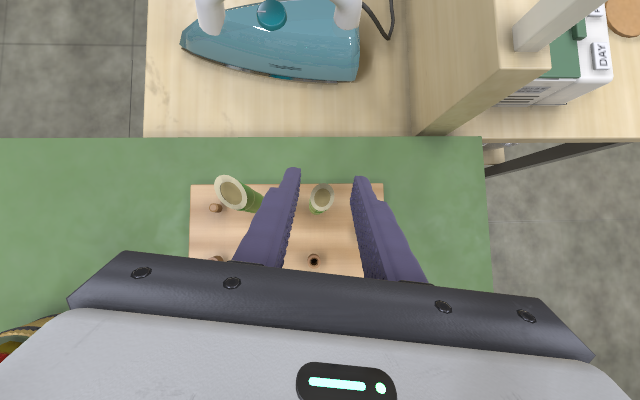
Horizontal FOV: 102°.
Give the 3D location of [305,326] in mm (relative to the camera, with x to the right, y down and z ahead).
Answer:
(-3, 30, 62)

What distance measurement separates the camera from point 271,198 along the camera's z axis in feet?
0.48

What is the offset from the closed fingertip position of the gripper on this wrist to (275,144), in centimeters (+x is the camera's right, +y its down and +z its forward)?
(-7.2, -7.2, 18.4)

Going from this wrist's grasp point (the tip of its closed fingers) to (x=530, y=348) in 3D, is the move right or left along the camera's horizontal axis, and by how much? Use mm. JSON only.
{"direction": "right", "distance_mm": 47}

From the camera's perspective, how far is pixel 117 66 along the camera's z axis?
4.198 feet

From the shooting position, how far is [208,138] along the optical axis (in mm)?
387

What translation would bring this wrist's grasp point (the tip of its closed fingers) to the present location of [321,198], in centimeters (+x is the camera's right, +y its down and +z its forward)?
(-0.3, 1.0, 3.1)

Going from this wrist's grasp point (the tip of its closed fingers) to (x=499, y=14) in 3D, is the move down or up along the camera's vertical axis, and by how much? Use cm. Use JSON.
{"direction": "up", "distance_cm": 15.9}

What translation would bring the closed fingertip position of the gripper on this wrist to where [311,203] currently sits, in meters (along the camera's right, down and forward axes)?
(-0.013, 0.015, 0.035)

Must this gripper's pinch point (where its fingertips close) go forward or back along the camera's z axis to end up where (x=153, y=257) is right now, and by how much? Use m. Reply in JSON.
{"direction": "back", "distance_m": 0.133}

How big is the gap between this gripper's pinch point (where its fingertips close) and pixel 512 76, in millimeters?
212

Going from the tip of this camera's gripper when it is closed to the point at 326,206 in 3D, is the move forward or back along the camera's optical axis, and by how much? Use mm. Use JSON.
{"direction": "forward", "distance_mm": 40}

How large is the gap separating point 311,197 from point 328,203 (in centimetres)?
1.9

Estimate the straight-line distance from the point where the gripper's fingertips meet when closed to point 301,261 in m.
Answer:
0.19

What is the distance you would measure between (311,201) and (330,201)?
0.02 meters

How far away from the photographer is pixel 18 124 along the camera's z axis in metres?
1.23

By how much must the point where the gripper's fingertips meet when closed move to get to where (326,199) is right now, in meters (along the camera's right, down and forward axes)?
(0.001, 0.011, 0.033)

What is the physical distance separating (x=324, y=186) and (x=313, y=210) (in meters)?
0.07

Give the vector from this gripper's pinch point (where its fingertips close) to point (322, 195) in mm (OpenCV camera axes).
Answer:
(-3, 7, 28)

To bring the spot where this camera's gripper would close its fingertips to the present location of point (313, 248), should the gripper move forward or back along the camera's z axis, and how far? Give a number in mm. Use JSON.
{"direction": "forward", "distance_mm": 165}
